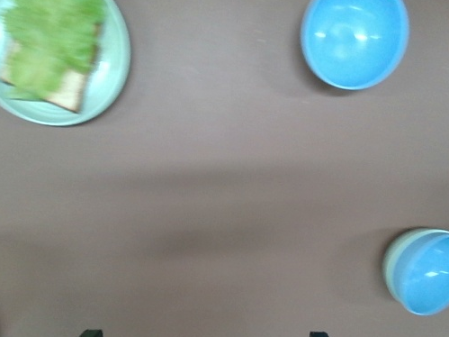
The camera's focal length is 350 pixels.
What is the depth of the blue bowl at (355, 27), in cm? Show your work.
Physical span ≈ 13.8 cm
Opposite edges: (300, 38), (408, 38)
Apparent span = 408 - 300 = 108 px
Depth = focal length · physical span / apparent span = 350 · 13.8 / 108 = 44.7 cm
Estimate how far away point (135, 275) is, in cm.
55.7
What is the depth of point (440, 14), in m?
0.49
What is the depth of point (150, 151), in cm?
50.9
